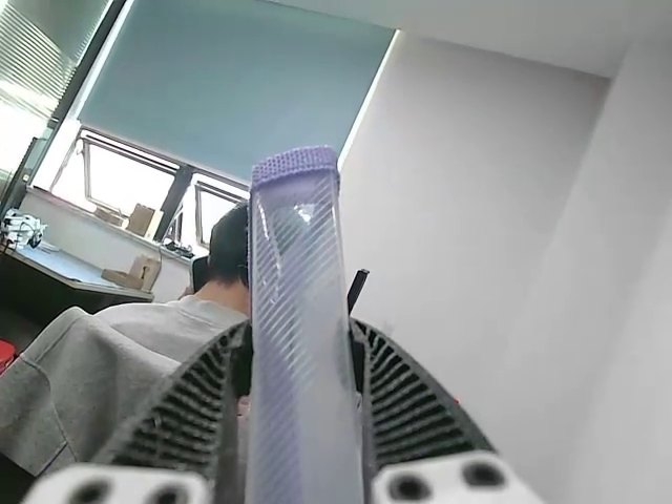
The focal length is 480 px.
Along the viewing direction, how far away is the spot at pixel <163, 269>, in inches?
100.7
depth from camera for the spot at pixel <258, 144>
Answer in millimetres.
2421
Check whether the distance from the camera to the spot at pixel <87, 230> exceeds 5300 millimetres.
No
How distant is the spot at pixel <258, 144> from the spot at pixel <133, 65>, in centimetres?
91.8
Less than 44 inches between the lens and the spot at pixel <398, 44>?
No
